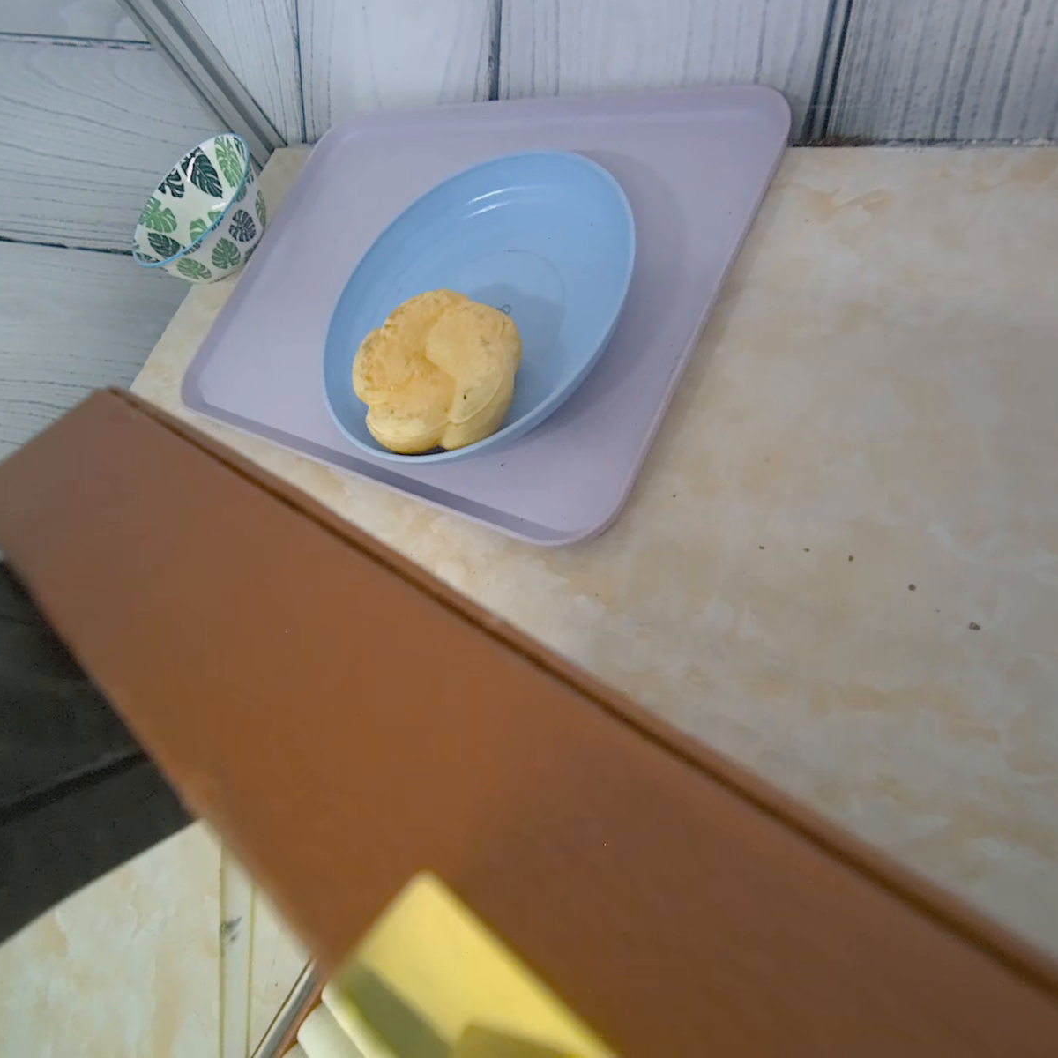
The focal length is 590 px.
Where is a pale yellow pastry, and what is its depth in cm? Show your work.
Position in the image: (438, 361)
Edges: (427, 292), (449, 448)
Span in the image = sqrt((449 - 427)^2 + (448 - 292)^2) = 158 px
True span ≈ 8.4 cm
Distance = focal length * true span / span in the image = 590 * 8.4 / 158 = 31.4 cm
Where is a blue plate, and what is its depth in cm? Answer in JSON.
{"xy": [520, 233], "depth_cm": 35.8}
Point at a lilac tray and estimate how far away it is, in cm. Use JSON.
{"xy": [690, 148], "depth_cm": 33.1}
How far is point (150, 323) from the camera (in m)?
0.546
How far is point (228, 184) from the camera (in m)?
0.495
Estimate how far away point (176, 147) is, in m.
0.524
